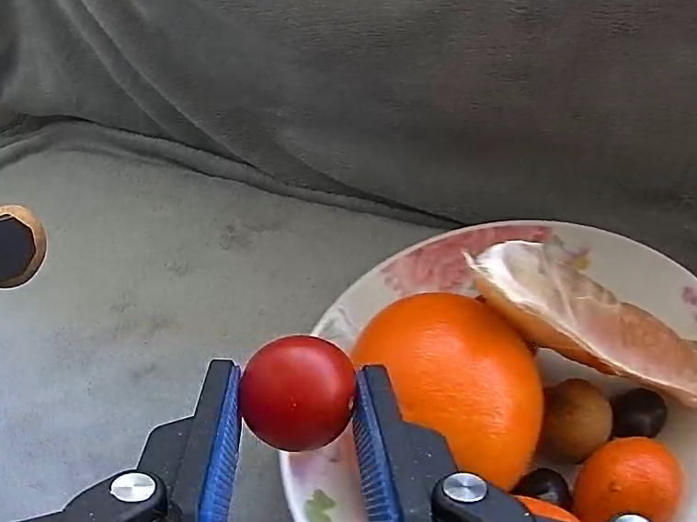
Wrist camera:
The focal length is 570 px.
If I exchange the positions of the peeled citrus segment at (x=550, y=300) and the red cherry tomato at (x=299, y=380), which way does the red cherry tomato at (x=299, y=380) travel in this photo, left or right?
right
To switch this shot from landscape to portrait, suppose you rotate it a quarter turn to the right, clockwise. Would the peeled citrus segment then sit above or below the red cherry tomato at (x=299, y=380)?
below
